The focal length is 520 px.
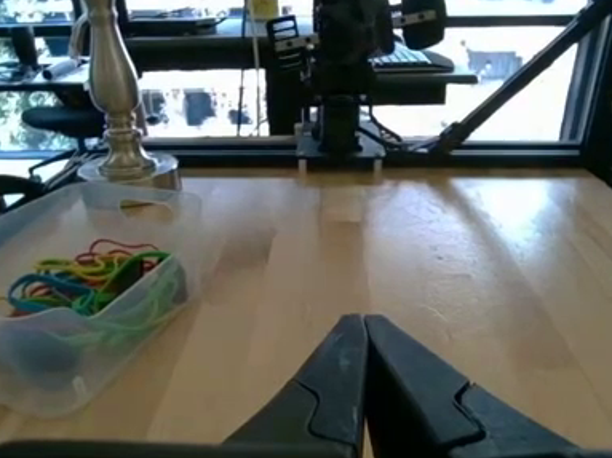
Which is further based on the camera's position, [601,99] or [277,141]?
[277,141]

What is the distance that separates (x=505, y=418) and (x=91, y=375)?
31.5 cm

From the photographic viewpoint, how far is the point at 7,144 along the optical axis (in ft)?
10.712

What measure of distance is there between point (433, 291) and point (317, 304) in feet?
0.333

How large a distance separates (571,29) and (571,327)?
17.26 inches

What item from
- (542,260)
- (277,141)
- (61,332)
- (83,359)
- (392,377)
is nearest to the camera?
(392,377)

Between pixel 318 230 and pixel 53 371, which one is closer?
pixel 53 371

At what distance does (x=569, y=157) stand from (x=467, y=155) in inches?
5.63

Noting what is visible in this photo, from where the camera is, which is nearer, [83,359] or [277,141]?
[83,359]

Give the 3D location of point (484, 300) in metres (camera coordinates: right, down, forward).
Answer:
(0.148, 0.060, 0.428)

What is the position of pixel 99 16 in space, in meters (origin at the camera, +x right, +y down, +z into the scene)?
(-0.217, -0.223, 0.548)

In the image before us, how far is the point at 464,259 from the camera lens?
0.495 meters

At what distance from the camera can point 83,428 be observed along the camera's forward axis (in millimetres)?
305

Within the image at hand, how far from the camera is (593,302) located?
16.65 inches

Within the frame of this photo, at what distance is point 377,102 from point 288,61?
0.518 meters

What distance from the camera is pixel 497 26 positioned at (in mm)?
2997

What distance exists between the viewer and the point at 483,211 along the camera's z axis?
595 mm

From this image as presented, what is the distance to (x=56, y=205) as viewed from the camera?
0.572 m

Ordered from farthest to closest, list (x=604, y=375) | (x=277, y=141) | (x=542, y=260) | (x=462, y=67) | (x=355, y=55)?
(x=462, y=67), (x=277, y=141), (x=355, y=55), (x=542, y=260), (x=604, y=375)

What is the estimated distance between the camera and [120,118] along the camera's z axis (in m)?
0.593

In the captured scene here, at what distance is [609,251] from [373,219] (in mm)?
237

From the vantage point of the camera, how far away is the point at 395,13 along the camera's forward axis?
1.839 feet

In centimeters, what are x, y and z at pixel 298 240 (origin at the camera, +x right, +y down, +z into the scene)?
(-0.9, 1.2, 53.6)
